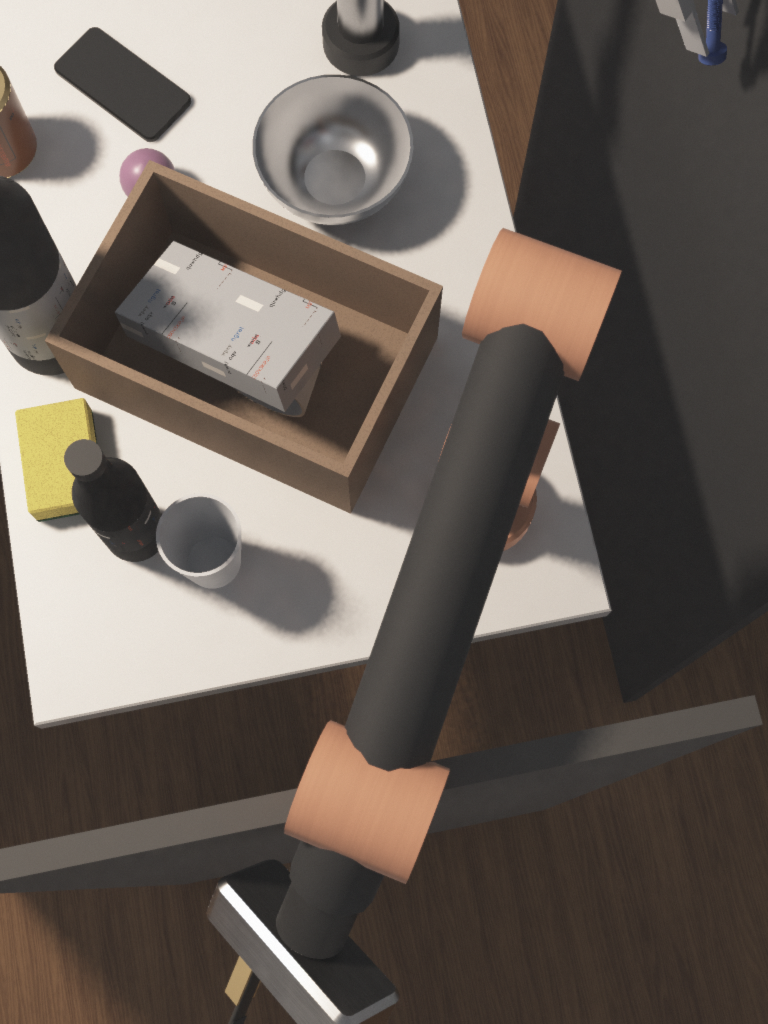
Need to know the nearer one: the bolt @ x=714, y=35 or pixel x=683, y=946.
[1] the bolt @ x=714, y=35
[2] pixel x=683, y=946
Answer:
1
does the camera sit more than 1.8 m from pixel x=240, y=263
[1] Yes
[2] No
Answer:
2
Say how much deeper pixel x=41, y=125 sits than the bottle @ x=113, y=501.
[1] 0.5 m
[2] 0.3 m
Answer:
2
